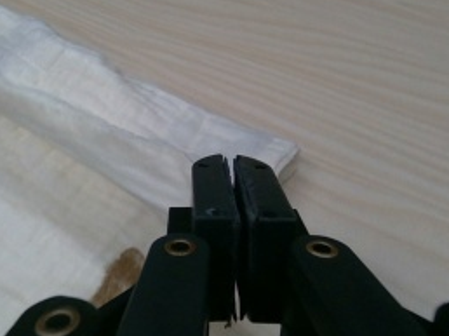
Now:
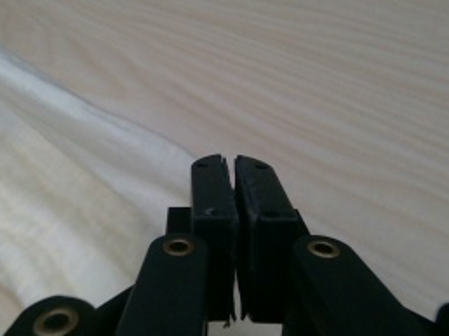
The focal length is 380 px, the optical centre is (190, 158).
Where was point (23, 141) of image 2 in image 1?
[41, 171]
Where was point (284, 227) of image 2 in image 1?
on the gripper
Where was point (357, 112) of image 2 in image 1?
[363, 137]
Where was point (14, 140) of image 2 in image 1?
[33, 169]
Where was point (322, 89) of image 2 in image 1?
[329, 114]
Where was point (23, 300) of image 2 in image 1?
out of view
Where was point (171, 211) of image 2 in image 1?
on the gripper
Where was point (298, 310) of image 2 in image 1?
on the gripper
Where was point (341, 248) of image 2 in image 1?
on the gripper
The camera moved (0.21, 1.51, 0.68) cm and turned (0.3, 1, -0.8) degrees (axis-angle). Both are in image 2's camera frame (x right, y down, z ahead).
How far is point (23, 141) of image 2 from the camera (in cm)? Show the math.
Same point in image 1: (41, 171)
Lens distortion: small
With the camera's turn undone = (41, 171) rotated by (-0.3, -1, 0.8) degrees = (33, 171)
Disparity in y = 171 − 141 = 30 px
Pixels from centre = 171 − 158 = 13 px
Depth = (focal length × move down − pixels from centre × move ahead) ÷ disparity = (380 × 1.51 − 13 × 0.68) ÷ 30 = (573.8 − 8.84) ÷ 30 = 564.96 ÷ 30 = 18.8 cm
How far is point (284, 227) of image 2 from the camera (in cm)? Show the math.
Same point in image 1: it moves with the camera, so can't triangulate
Depth ≈ 7.3 cm
